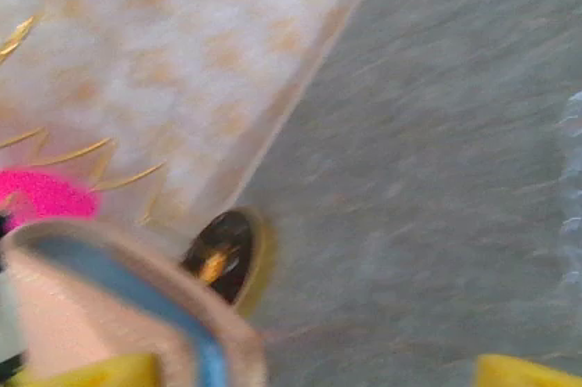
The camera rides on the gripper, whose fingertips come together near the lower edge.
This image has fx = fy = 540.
Input: Seen from my wrist camera, is the card holder near (131, 307) above or below my line, and how far? Measure in millimeters. Answer in a sentence.
Output: You need 6 mm up.
Input: Where is the card holder near (131, 307) left-right relative to the gripper fingers, and how far? Measure in millimeters. Tell me briefly.
Output: Maybe 35 mm to the left.
